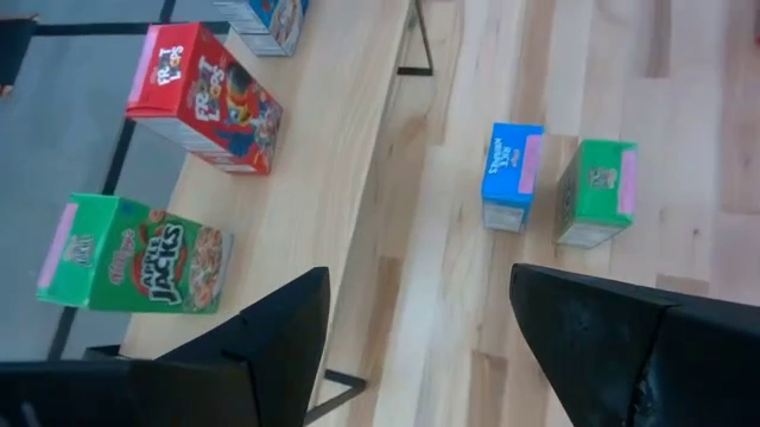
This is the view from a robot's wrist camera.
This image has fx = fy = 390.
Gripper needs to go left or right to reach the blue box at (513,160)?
Right
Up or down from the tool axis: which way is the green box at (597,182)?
Down
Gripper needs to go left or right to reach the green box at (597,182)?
Right
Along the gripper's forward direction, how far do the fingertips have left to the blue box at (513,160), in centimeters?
About 23.5 centimeters
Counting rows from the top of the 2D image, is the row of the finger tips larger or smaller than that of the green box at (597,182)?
Larger
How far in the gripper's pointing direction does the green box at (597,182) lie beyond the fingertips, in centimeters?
About 20.6 centimeters
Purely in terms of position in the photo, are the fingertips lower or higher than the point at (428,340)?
Higher
